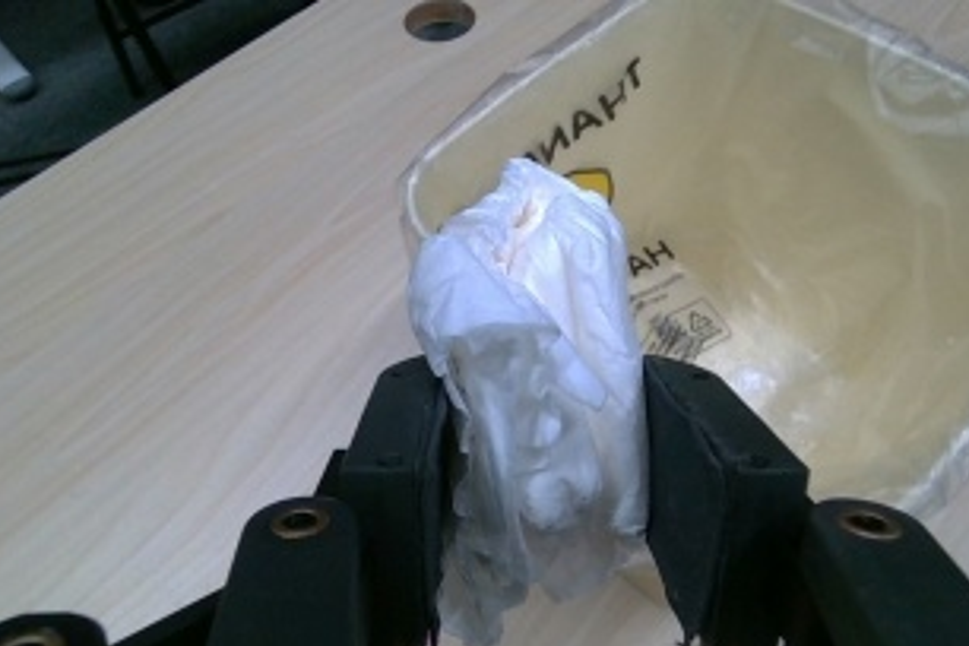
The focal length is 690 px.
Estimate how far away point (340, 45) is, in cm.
46.4
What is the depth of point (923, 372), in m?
0.260
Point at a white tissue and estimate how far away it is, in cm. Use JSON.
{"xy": [517, 283], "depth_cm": 9.4}
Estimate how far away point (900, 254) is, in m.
0.256
